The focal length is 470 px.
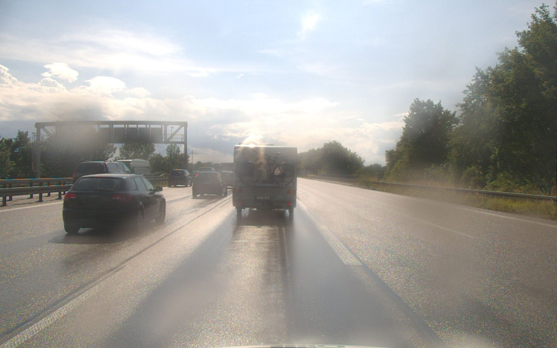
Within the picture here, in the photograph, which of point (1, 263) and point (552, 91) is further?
point (552, 91)

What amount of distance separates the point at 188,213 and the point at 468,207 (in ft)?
42.8

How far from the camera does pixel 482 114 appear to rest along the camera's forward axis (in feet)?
103

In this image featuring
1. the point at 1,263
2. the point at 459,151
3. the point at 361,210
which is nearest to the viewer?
the point at 1,263

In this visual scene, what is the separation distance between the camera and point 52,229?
11840 millimetres

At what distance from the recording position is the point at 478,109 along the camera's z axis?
3220 cm

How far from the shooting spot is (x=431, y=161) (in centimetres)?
4493

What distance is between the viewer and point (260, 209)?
1591 centimetres

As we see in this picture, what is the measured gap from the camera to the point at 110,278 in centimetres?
672

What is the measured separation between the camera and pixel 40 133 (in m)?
64.8

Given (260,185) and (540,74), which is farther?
(540,74)

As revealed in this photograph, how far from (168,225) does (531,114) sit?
22976 millimetres

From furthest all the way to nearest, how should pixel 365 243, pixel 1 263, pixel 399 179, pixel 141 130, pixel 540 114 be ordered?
pixel 141 130 > pixel 399 179 > pixel 540 114 > pixel 365 243 > pixel 1 263

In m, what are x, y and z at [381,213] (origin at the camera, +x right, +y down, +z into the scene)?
(3.77, 1.53, 17.87)

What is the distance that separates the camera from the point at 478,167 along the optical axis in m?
32.0

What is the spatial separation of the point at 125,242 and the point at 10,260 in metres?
2.48

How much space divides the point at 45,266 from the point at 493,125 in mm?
28447

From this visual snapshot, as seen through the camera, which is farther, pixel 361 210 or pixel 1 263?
pixel 361 210

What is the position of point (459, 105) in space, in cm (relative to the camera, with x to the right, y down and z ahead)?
(1348, -478, 3570)

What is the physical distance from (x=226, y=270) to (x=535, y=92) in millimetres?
20863

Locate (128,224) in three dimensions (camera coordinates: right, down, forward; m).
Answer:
(-3.52, 1.16, 10.68)

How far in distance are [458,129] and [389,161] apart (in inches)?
1150

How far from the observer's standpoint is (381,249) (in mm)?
9557
